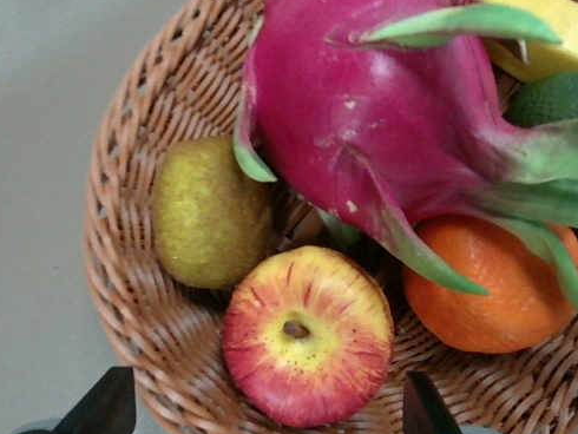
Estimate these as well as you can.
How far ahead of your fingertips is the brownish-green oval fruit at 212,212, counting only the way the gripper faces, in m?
0.026 m
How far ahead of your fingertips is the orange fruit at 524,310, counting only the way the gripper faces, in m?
0.011 m
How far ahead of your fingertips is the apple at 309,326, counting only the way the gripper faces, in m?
0.016 m
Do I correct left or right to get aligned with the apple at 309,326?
right
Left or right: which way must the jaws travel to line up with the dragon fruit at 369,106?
right
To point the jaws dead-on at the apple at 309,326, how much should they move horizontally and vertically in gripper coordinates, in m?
right by 0.015 m; up by 0.021 m
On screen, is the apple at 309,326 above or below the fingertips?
above
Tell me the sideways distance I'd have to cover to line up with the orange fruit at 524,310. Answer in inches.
right by 3.8 in
